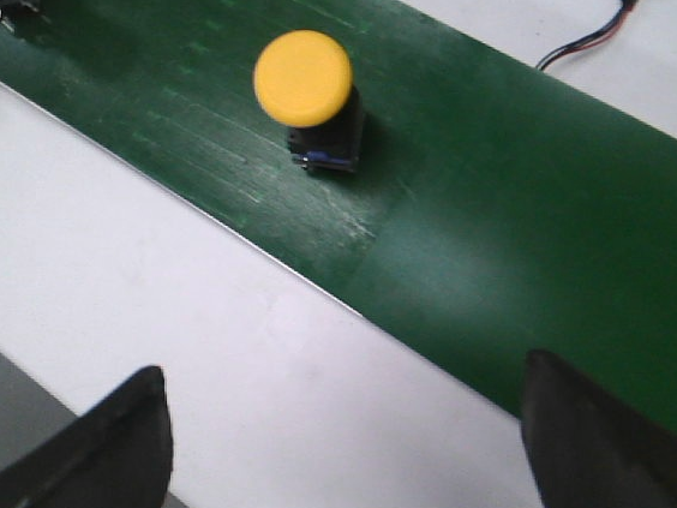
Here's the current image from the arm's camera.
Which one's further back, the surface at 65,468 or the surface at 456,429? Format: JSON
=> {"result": "surface at 456,429"}
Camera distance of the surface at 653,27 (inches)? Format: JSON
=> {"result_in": 13.7}
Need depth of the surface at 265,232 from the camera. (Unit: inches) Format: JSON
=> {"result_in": 11.6}
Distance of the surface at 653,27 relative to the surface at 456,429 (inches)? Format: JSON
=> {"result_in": 10.2}
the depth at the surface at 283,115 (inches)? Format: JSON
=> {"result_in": 8.7}
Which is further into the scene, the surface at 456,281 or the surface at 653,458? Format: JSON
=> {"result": "surface at 456,281"}
